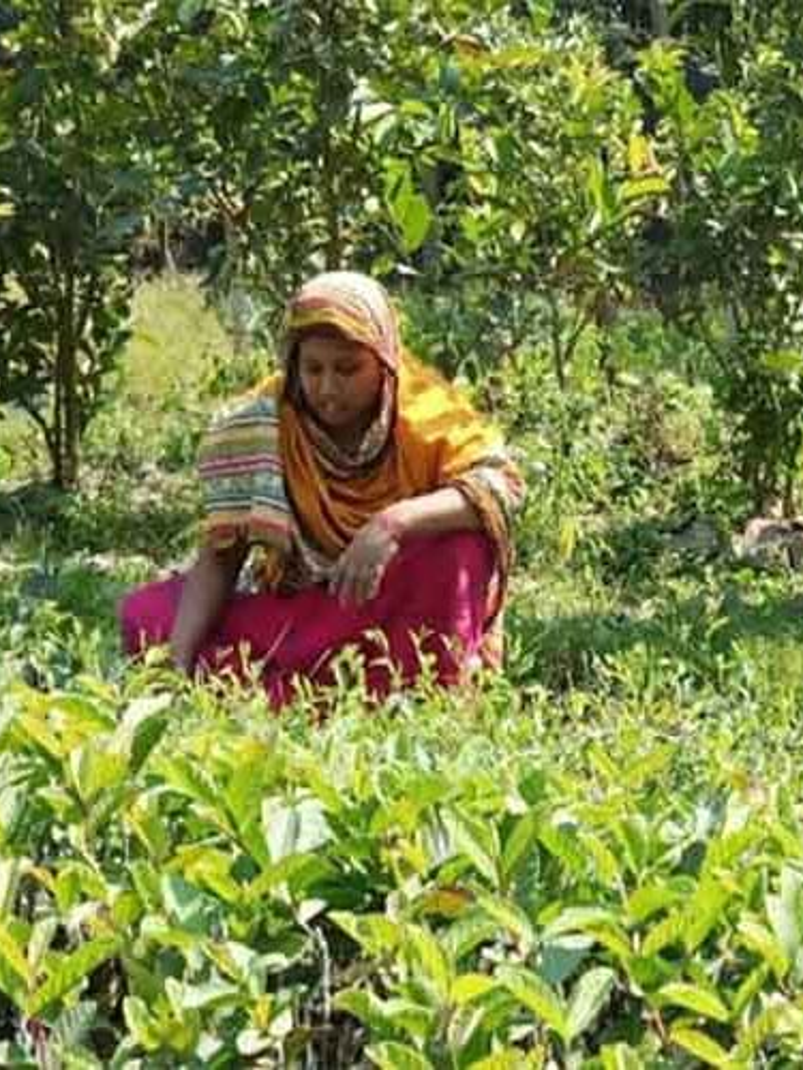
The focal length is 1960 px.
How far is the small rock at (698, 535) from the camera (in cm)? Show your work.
Edge pixels: (670, 537), (725, 537)
True size ≈ 17.4 cm
Size in the image = 725 - 670 = 55 px
Depth = focal length · true size / size in the image = 1960 · 17.4 / 55 = 620.1 cm
